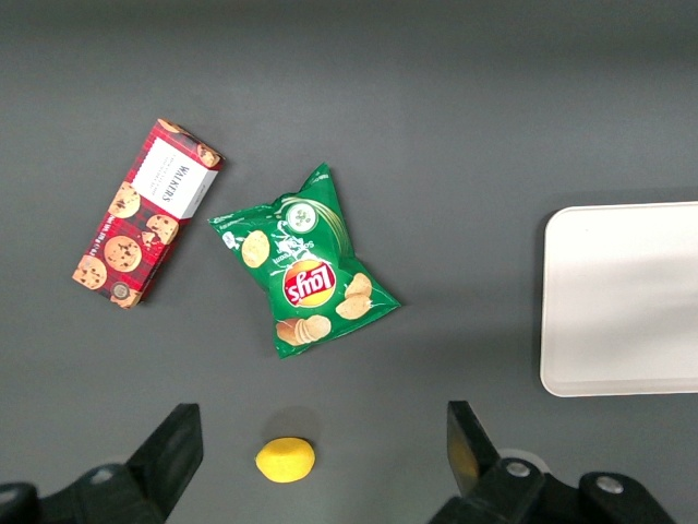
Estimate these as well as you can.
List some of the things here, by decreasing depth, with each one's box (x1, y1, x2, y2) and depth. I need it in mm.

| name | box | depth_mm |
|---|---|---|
| yellow lemon | [255, 438, 315, 483] | 559 |
| white tray | [541, 202, 698, 396] | 558 |
| green chip bag | [209, 164, 400, 358] | 495 |
| red cookie box | [73, 119, 225, 309] | 485 |

